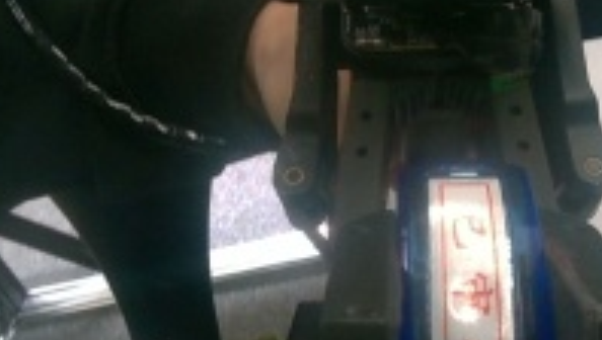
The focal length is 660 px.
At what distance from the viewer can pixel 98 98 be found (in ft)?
0.96

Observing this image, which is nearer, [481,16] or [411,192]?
[411,192]

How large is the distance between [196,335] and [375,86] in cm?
36.5

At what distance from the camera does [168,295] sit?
0.47 metres

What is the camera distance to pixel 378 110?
0.553 feet

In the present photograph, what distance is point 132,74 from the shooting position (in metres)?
0.28

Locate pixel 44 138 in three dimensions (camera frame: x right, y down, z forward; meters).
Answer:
(-0.110, -0.013, 0.310)

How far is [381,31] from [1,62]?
19.6 cm

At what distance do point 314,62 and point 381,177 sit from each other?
0.128 ft

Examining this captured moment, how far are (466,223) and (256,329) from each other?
4.147 ft

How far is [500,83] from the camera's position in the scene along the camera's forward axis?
164mm

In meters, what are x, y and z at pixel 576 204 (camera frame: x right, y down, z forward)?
(0.068, 0.008, 0.155)

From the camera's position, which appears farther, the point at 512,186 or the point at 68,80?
the point at 68,80

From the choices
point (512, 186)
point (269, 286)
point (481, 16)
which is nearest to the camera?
point (512, 186)

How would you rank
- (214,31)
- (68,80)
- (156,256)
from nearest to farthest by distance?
(214,31) → (68,80) → (156,256)

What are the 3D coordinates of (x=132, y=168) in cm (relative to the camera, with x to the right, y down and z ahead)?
(-7.4, 0.0, 31.2)

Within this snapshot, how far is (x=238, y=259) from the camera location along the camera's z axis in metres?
1.49

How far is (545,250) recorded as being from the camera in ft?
0.29

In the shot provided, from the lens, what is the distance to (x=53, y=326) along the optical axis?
1.55 m

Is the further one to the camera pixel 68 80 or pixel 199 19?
pixel 68 80

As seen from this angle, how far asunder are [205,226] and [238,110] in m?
0.21

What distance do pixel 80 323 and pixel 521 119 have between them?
1520 mm

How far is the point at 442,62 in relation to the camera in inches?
6.54
